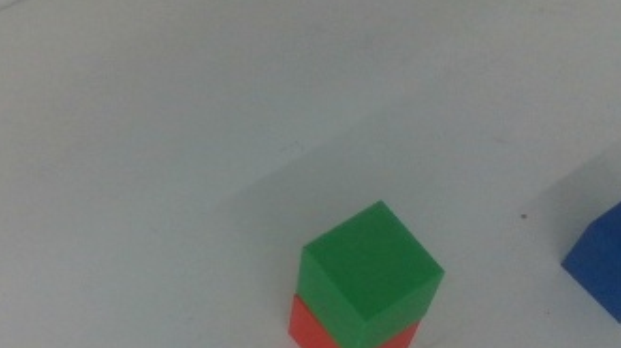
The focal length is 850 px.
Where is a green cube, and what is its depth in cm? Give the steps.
Location: (371, 275)
Opposite edges: (318, 317), (416, 241)
Size in the image = sqrt((416 - 318)**2 + (317 - 241)**2) = 124 px
True size ~ 6.1 cm
Depth = focal length * true size / size in the image = 850 * 6.1 / 124 = 41.8 cm
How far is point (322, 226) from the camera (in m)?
0.554
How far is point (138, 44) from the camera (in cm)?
63.9
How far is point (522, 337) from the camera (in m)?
0.506
